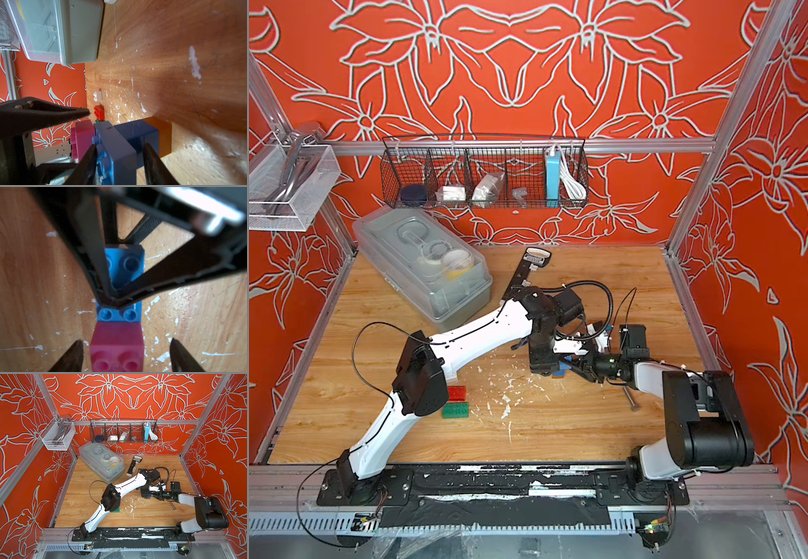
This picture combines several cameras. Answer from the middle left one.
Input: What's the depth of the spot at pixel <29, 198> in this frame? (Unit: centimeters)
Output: 13.6
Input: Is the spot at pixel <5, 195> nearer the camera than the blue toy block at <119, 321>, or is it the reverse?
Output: blue toy block at <119, 321>
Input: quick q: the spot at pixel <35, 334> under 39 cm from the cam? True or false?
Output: true
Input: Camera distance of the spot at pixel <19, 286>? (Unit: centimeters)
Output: 17.3
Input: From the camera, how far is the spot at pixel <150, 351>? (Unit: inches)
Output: 8.0
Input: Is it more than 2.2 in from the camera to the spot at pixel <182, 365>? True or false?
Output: true
